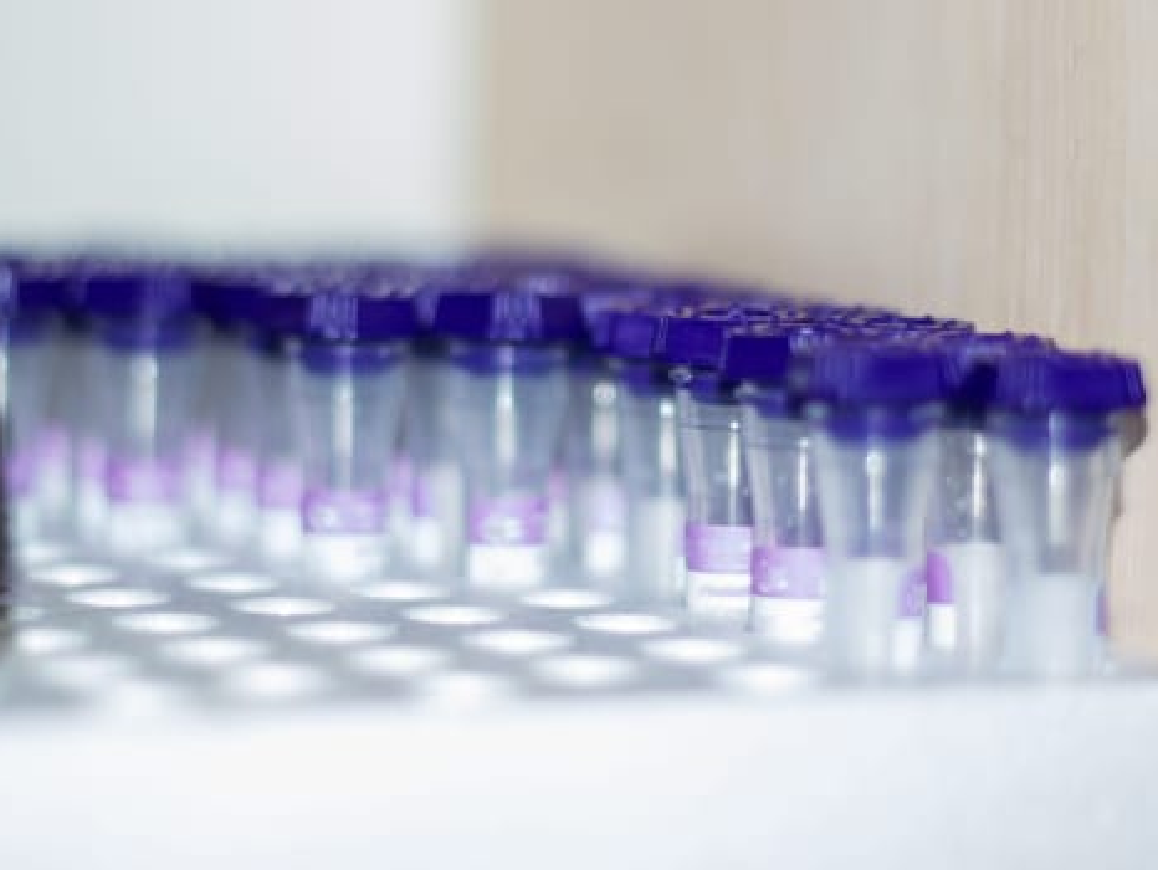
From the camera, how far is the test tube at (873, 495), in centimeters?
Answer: Close to 30.1cm.
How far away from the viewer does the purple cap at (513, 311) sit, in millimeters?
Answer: The camera is 342mm from the purple cap at (513, 311).
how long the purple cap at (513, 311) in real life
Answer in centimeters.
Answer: I'd put the purple cap at (513, 311) at 1.6cm.
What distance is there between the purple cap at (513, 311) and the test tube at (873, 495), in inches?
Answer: The distance is about 2.2in.
